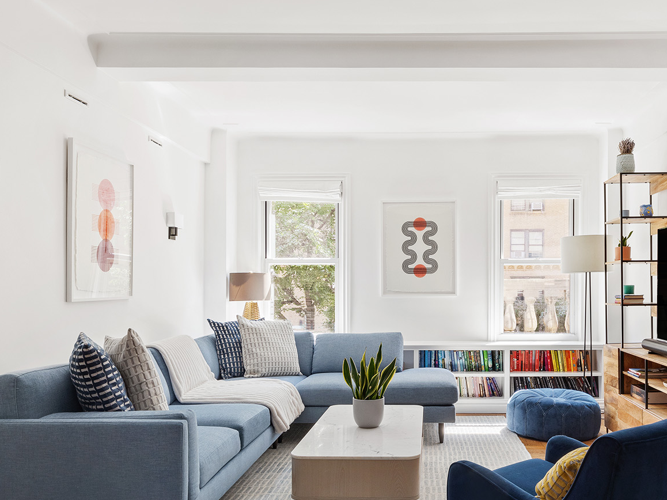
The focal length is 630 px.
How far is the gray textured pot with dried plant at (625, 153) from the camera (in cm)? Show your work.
Edge pixels: (625, 138), (626, 172)
Actual size ≈ 26.6 cm
Size in pixels = √((626 − 625)² + (172 − 138)²) = 34 px
Depth = focal length × actual size / size in pixels = 630 × 26.6 / 34 = 492.9 cm
